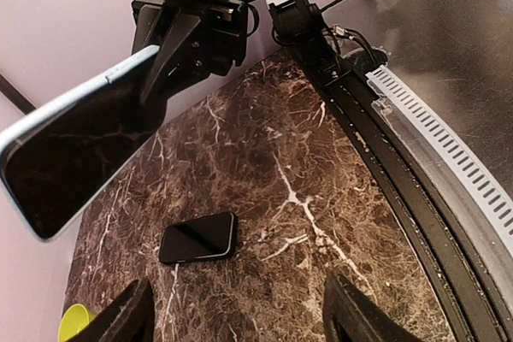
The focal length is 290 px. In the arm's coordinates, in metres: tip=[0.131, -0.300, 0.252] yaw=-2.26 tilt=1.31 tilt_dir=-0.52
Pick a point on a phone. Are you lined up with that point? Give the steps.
Phone: at (206, 238)
Going straight down, the gripper lands at: (365, 341)
Offset right in the picture ≈ -0.199 m
Offset up in the picture ≈ 0.187 m
Picture right, in the arm's axes = (cos(yaw), sin(yaw)) = (cos(-2.26), sin(-2.26)) = (-0.636, -0.772)
Picture up, in the arm's axes = (-sin(yaw), cos(yaw)) = (0.772, -0.636)
Move = offset right × picture right + offset up × picture up = -0.199 × (-0.636, -0.772) + 0.187 × (0.772, -0.636) = (0.271, 0.035) m
Goal = tip + move = (0.131, -0.300) + (0.271, 0.035) = (0.402, -0.265) m
Distance to move = √(0.271² + 0.035²) = 0.273 m
Lined up (within 0.02 m)? 0.273 ≥ 0.02, so no
